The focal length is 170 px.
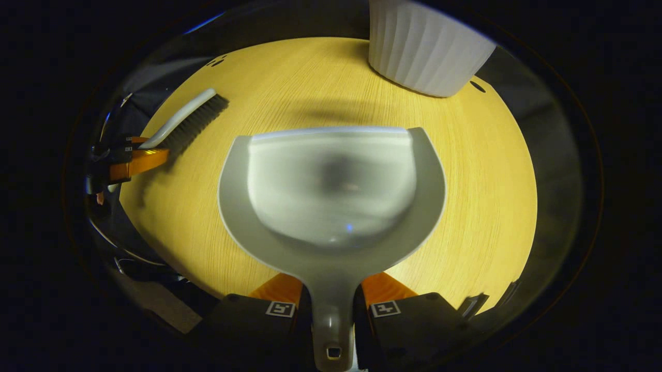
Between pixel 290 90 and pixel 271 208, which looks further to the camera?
pixel 290 90

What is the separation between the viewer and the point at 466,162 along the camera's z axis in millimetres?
166

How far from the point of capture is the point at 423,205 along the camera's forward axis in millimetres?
132

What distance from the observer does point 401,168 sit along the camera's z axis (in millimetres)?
156

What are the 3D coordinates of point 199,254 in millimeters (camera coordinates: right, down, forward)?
(-173, 95, 147)

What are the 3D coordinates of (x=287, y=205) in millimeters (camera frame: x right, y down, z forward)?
(-43, 17, 157)

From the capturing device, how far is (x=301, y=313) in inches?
2.57

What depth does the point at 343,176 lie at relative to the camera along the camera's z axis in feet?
0.525

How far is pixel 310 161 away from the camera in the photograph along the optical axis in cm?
16.3

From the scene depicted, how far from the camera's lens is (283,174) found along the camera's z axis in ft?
0.536

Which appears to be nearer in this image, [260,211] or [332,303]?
[332,303]

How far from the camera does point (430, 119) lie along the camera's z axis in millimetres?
184

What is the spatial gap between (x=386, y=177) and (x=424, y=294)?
0.402ft

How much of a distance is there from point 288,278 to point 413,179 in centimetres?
15.2

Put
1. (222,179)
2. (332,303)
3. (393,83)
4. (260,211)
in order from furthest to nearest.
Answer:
(393,83)
(260,211)
(222,179)
(332,303)

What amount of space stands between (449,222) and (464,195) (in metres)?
0.046

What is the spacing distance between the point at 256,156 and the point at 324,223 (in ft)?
0.364

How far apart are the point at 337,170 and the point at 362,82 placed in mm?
181

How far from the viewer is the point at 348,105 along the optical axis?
192 mm

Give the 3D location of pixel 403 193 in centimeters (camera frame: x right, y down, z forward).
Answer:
(7.0, 0.4, 15.1)

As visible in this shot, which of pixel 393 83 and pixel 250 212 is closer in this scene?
pixel 250 212

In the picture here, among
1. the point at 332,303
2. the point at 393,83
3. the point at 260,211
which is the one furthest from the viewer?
the point at 393,83

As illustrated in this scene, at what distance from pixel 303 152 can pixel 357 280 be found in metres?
0.141
